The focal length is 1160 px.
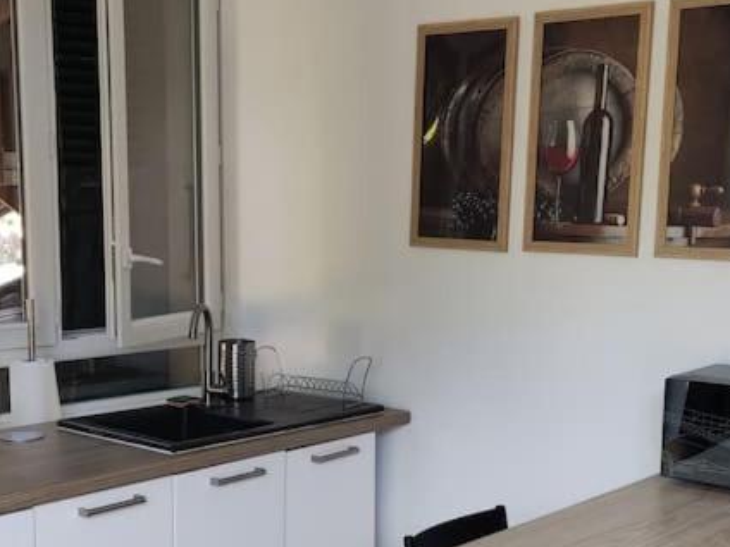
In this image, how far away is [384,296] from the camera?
3.47m

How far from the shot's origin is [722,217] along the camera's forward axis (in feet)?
9.15

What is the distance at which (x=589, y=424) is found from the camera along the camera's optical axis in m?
3.04

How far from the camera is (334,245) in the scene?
3581 mm

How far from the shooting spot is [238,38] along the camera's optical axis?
3809 mm

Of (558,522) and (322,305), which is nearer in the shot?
(558,522)

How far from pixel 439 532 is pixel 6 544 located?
926mm

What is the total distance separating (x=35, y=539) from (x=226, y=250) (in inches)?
59.3

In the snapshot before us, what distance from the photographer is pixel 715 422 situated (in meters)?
2.57

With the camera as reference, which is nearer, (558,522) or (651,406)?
(558,522)

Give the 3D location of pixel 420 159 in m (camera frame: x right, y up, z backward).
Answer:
(0.16, 0.32, -3.35)

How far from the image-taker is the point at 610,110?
298cm

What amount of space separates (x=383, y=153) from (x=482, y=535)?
4.61ft

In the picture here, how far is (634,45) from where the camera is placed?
294 cm

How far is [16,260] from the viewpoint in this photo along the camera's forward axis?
127 inches

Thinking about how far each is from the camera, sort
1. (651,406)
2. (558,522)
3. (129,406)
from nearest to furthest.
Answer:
(558,522), (651,406), (129,406)

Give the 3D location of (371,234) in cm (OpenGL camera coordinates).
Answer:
(2, 11, -349)

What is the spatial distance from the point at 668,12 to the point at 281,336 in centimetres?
155

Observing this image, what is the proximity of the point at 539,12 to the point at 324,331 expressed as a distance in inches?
45.4

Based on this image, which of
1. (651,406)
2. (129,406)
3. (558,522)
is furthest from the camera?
(129,406)

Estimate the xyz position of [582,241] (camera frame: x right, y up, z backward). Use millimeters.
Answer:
(564, 80, -3025)

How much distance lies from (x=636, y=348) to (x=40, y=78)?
1753 mm
